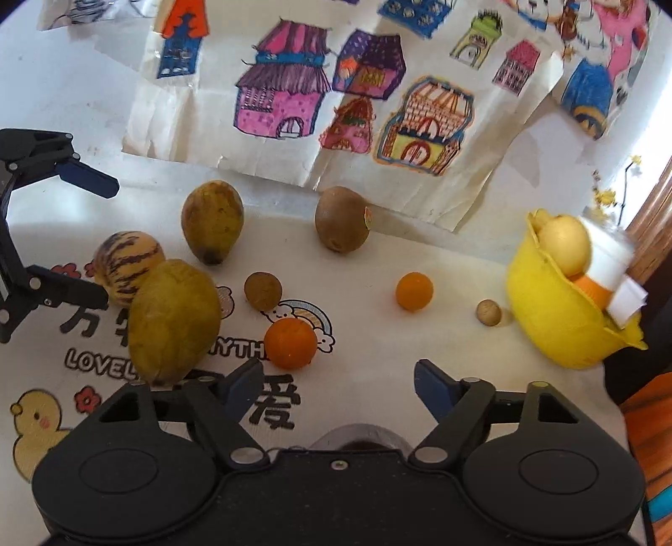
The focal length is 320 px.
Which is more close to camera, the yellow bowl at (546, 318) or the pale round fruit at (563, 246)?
Looks like the pale round fruit.
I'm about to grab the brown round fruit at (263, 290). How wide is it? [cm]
3 cm
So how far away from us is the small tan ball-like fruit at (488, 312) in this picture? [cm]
30 cm or so.
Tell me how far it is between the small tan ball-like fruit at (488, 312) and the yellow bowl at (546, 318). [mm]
My estimate is 64 mm.
